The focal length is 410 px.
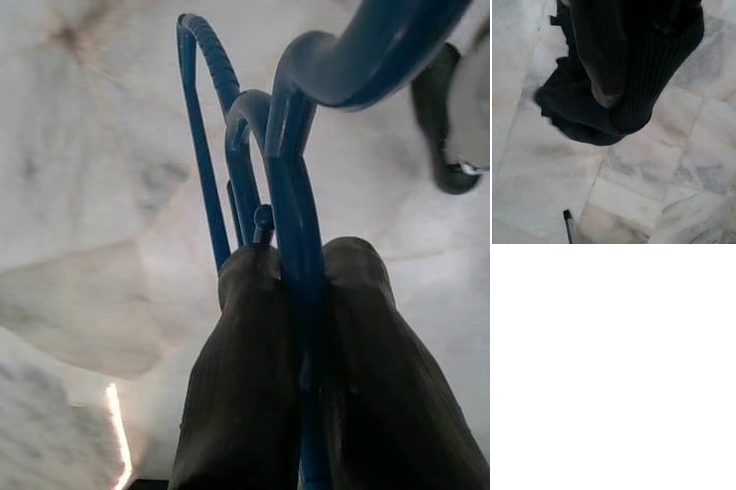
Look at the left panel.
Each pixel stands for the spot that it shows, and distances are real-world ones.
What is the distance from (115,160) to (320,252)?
0.599 m

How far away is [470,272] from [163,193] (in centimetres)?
46.8

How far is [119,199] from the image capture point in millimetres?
640

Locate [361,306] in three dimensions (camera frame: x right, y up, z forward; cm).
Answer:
(1.9, -1.0, 6.6)

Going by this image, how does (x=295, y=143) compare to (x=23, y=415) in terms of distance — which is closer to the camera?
(x=295, y=143)

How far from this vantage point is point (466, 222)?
0.553 m

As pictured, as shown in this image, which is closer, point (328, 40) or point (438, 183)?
point (328, 40)

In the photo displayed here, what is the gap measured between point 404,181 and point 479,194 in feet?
0.339

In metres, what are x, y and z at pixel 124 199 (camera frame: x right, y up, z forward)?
(-0.185, 0.070, 0.638)

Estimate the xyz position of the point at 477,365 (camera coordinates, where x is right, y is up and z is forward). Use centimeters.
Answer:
(35.7, -18.6, 60.2)

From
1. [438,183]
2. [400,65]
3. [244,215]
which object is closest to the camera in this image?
[400,65]

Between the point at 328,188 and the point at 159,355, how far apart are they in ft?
1.312

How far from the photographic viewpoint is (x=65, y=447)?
82.2cm

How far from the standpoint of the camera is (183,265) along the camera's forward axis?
2.122 feet

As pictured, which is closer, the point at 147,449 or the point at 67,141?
the point at 67,141

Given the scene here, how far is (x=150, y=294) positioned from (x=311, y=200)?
0.624m

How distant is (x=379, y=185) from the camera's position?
1.839ft

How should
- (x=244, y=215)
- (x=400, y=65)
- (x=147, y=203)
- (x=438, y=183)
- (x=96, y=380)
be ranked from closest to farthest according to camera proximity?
(x=400, y=65) → (x=244, y=215) → (x=438, y=183) → (x=147, y=203) → (x=96, y=380)

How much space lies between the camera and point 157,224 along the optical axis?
63.7 cm

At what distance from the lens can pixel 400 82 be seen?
0.223 feet

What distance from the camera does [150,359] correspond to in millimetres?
711

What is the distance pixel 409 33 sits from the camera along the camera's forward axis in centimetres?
6.2

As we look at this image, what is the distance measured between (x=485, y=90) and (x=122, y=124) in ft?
1.580
